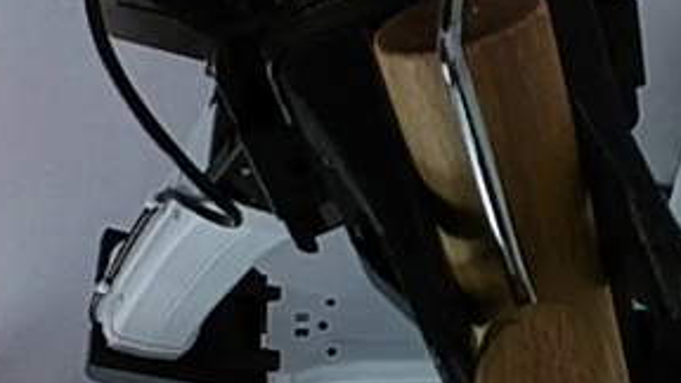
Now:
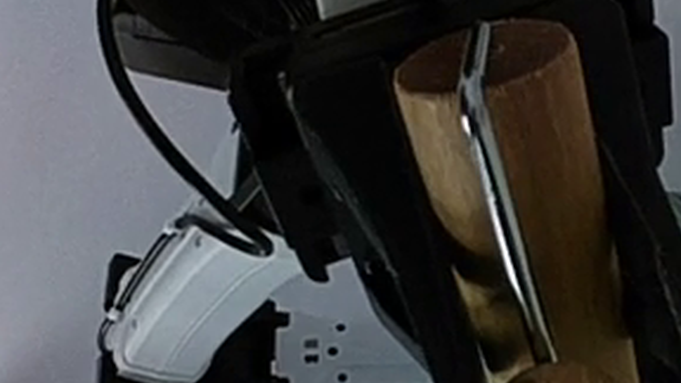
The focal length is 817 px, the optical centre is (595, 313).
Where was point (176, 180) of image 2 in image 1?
[158, 155]
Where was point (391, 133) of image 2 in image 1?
moved
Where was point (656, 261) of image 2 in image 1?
moved
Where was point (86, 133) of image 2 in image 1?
[78, 100]
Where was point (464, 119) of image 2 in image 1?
moved
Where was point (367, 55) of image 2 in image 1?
moved
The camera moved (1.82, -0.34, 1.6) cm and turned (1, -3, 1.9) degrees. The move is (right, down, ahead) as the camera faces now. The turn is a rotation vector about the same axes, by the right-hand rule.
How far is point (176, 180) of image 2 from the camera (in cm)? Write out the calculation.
Match in image 1: (158, 155)
Lens distortion: too large to triangulate
Depth ≈ 59.6 cm
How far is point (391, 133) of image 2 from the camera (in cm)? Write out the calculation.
Match in image 1: it moved, so can't triangulate
Depth ≈ 14.6 cm
